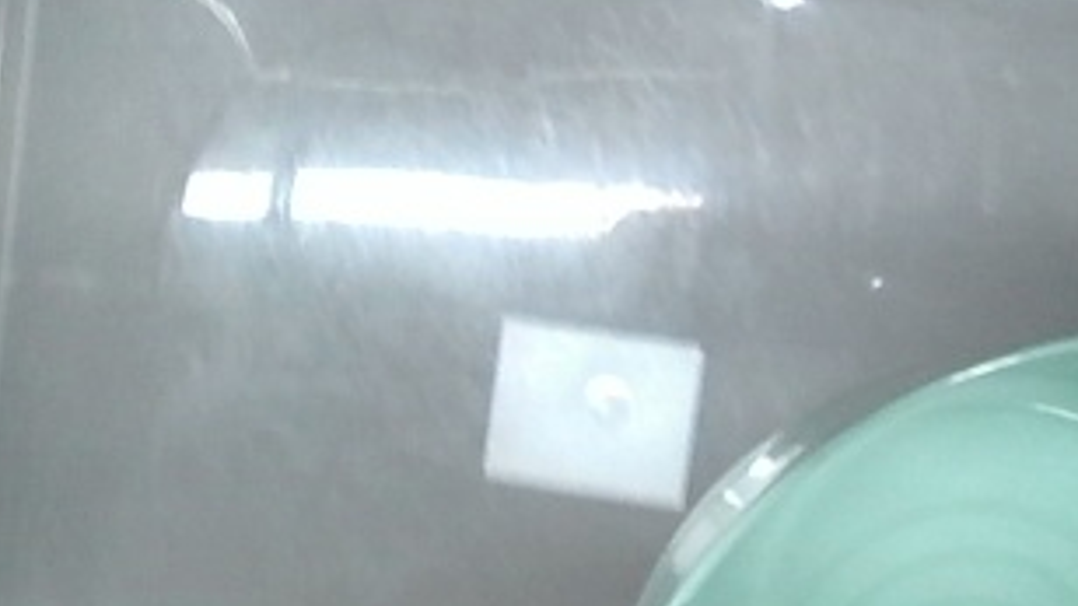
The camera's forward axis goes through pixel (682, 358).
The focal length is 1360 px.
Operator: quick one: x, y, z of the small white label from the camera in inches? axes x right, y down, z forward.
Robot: (-0.8, 0.5, 11.7)
